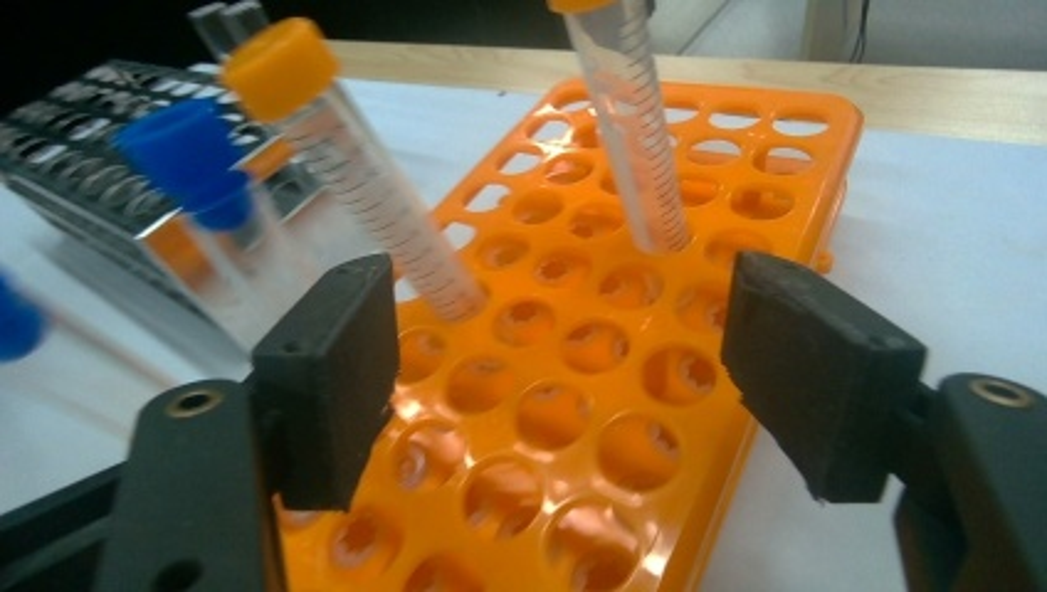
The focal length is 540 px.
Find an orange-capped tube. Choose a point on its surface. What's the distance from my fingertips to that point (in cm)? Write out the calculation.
Where the fingertips would meet: at (565, 326), depth: about 11.2 cm
Orange-capped tube: at (282, 67), depth: about 10.0 cm
Ahead = object depth - fingertip depth = 10.0 - 11.2 = -1.2 cm
Right of the fingertips: about -5.4 cm
Down from the fingertips: about -4.9 cm
Straight-line distance = sqrt(ahead^2 + right^2 + down^2) = sqrt((-1.2)^2 + (-5.4)^2 + (-4.9)^2) = 7.4 cm
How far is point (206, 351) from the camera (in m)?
0.25
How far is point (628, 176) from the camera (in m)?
0.14
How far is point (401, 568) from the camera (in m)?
0.11
